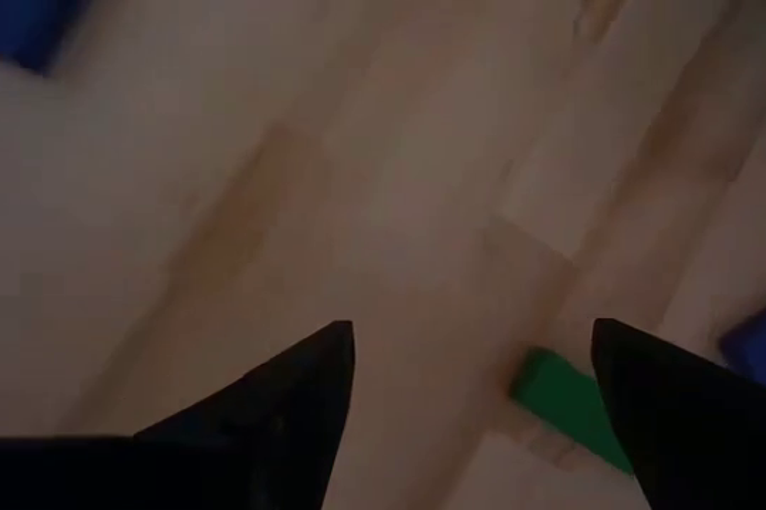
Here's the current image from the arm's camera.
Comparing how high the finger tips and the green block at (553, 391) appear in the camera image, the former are higher.
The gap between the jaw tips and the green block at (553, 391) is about 9.5 cm.
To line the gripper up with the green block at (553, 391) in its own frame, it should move 3.9 cm right and 6.0 cm down.
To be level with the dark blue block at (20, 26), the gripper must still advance 8.3 cm.
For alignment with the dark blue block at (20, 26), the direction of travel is left.
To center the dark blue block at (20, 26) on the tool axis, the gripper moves 15.6 cm left and 7.8 cm up.
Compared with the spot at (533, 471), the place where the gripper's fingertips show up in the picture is higher.
